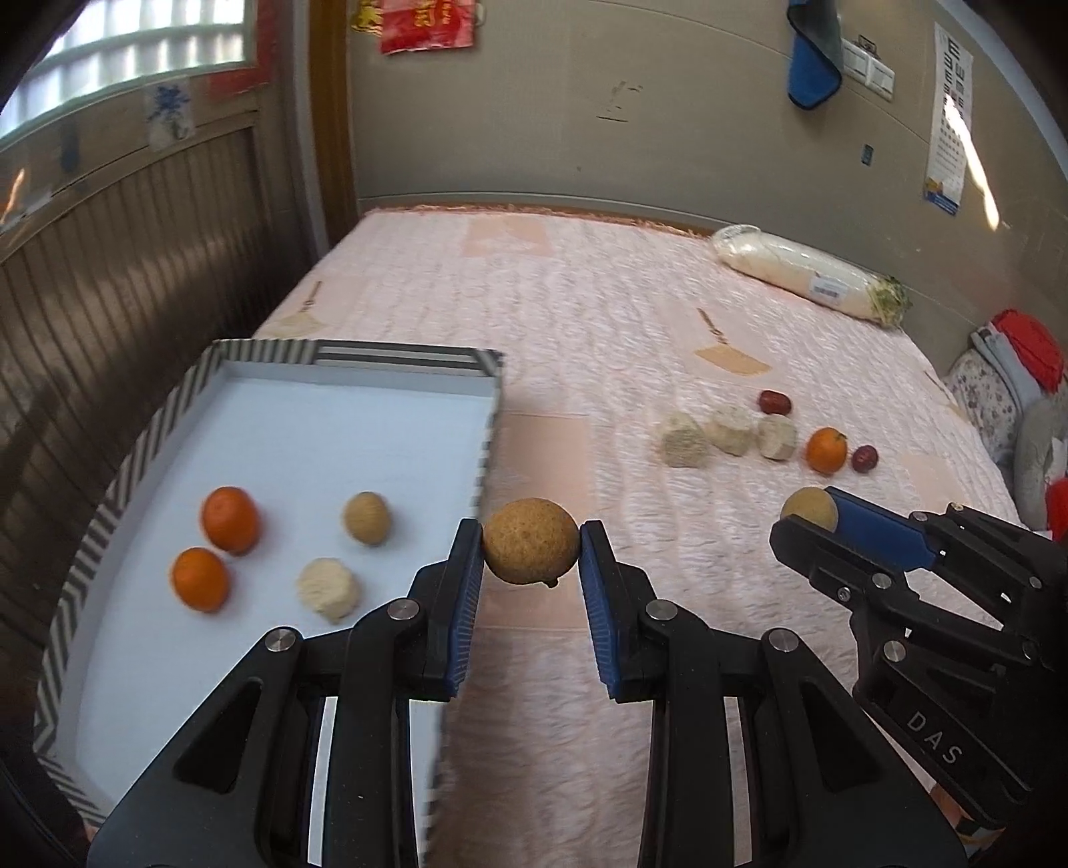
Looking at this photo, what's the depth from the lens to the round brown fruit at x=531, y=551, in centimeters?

I'd say 10.7cm.

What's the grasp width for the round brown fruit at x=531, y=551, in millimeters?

Around 28mm, I'd say.

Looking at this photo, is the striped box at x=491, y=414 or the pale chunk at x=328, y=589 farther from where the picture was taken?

The striped box sits farther back.

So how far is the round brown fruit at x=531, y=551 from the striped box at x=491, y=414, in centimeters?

I'd say 10.6cm.

